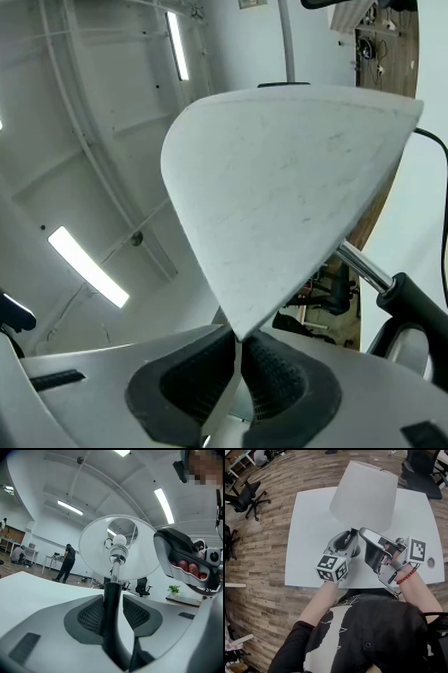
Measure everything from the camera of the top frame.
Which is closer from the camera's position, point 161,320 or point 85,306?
point 85,306

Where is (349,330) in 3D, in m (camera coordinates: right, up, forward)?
(1.731, -1.451, 1.712)

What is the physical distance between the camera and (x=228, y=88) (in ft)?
11.110

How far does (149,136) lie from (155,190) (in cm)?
97.6

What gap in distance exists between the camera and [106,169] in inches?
86.69

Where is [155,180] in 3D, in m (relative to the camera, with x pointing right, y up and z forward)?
(-1.286, 0.816, 3.063)

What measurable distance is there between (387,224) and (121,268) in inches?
127.38

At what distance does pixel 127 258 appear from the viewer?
2.723 meters

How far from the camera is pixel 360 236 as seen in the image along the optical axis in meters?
2.289

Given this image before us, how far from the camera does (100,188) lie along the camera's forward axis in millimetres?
2216

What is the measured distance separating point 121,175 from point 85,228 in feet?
3.005

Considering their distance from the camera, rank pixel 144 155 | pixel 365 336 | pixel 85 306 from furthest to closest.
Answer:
pixel 144 155
pixel 85 306
pixel 365 336

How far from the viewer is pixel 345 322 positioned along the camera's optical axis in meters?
1.925

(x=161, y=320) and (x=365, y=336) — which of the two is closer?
(x=365, y=336)

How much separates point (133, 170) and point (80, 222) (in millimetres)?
1147

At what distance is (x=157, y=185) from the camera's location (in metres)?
3.119

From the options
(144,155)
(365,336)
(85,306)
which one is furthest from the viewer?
(144,155)

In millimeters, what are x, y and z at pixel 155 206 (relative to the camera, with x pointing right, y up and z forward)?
(-1308, 342, 3136)

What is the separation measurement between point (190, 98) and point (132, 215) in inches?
106.34

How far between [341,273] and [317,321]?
289.2 centimetres

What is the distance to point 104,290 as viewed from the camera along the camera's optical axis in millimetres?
1636

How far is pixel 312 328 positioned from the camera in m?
2.985
